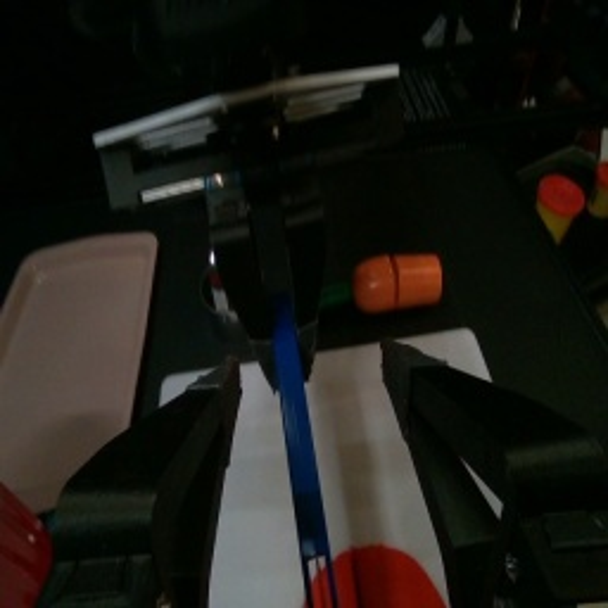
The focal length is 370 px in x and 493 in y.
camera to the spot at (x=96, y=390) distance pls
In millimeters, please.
Estimated at 333 millimeters.

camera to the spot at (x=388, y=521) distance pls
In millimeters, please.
Estimated at 262 millimeters.

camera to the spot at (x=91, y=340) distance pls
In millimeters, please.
Estimated at 360 millimeters.

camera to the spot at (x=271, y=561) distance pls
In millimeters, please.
Estimated at 255 millimeters.

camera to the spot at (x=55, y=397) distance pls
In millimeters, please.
Estimated at 333 millimeters.

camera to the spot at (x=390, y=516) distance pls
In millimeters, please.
Estimated at 263 millimeters.

